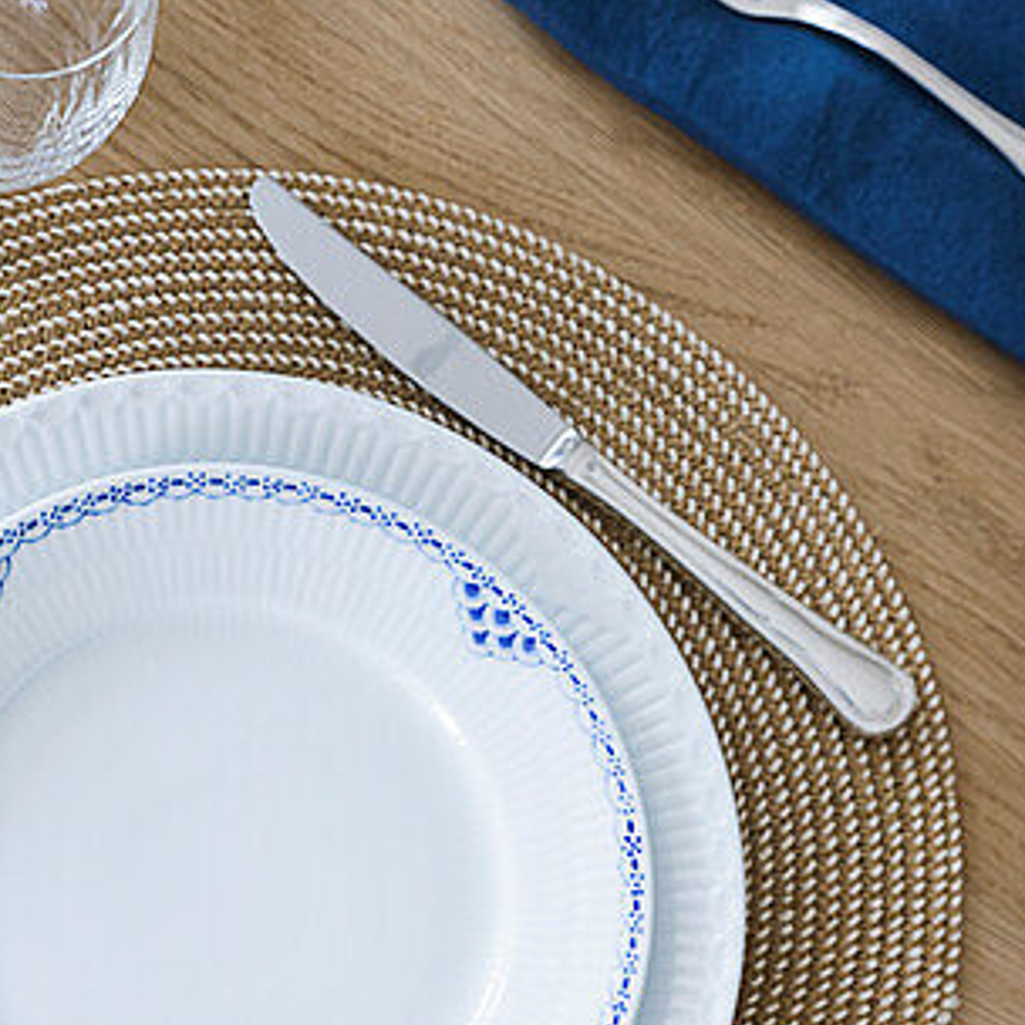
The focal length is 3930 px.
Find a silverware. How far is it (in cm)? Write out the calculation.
Pixel: (568, 456)
Edges: (247, 197), (901, 723)
Size in the image = sqrt((901 - 247)^2 + (723 - 197)^2) = 839 px
Real size ≈ 22.4 cm
Distance = focal length * real size / size in the image = 3930 * 22.4 / 839 = 104.9 cm
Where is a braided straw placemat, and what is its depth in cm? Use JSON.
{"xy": [780, 753], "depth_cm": 104.5}
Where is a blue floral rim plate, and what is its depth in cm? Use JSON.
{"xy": [227, 878], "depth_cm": 102.7}
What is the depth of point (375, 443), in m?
1.043
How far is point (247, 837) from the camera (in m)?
1.029
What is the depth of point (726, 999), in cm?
101.3
